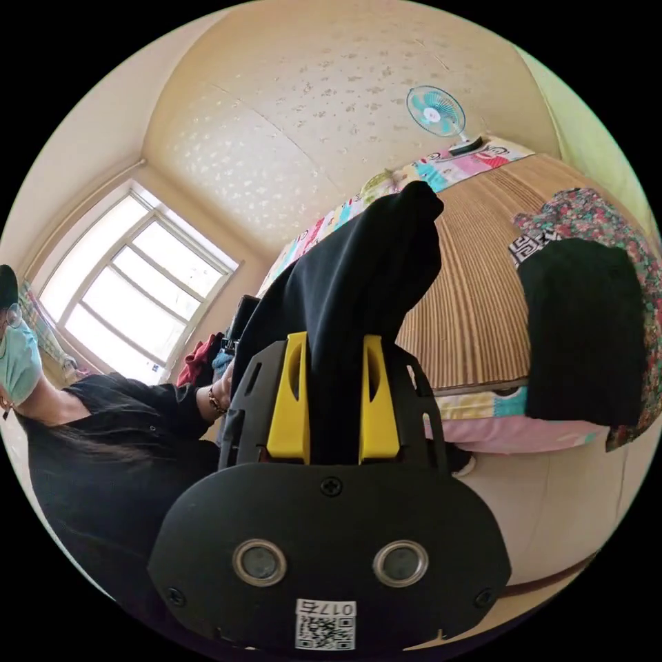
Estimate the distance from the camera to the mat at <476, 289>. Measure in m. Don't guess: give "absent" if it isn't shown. The camera is separated from the mat at <476, 289> by 0.31 meters.
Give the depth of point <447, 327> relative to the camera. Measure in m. The distance from the camera to point <447, 327> comes out to 0.32 meters.
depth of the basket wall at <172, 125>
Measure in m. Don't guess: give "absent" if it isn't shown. absent
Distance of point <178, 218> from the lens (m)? Measured from the camera, point <178, 218> is 1.52 meters away.
